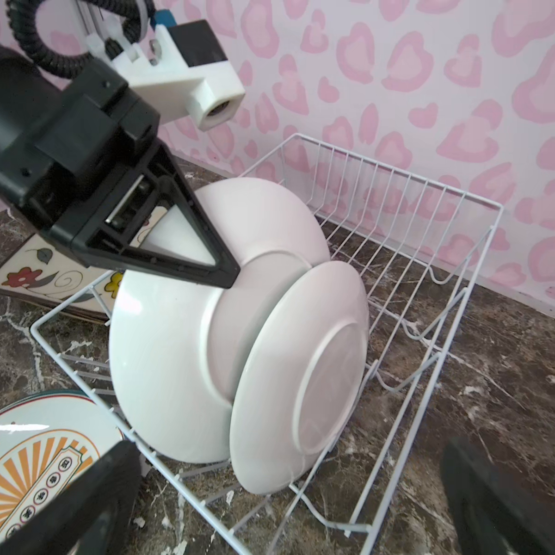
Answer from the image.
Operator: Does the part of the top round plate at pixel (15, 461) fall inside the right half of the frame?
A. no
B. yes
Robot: A
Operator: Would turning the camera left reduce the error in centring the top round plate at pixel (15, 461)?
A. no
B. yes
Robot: B
